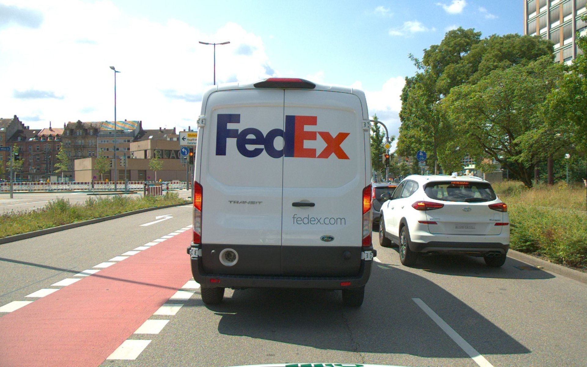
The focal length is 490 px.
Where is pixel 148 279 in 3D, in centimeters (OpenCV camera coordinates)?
(-230, 144, 756)

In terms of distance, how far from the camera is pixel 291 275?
516cm

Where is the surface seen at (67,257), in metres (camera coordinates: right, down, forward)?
(-4.44, 1.41, 9.50)

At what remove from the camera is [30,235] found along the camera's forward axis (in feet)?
39.6

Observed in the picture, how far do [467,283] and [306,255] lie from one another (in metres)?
3.63

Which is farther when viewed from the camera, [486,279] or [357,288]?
[486,279]

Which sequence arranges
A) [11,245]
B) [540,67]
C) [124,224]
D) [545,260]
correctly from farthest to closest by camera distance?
1. [540,67]
2. [124,224]
3. [11,245]
4. [545,260]

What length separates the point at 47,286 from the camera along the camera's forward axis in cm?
704

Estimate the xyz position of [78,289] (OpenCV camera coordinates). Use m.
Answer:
(-3.01, 1.42, 6.75)

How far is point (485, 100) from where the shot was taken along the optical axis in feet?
108

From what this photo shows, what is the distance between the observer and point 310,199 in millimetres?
5142

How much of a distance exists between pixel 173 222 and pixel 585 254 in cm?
1238

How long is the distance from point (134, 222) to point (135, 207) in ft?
15.0

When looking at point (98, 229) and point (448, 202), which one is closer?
point (448, 202)

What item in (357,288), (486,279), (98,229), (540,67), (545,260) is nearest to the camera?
(357,288)

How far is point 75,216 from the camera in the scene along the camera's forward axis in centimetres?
1592

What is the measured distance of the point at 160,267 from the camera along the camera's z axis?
8575 millimetres

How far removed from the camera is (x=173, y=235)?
43.1 feet

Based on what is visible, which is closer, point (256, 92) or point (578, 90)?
point (256, 92)

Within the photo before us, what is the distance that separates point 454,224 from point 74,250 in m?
7.64

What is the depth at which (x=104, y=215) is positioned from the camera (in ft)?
57.3

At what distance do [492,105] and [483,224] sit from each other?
25.7m

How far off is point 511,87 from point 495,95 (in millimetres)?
3371
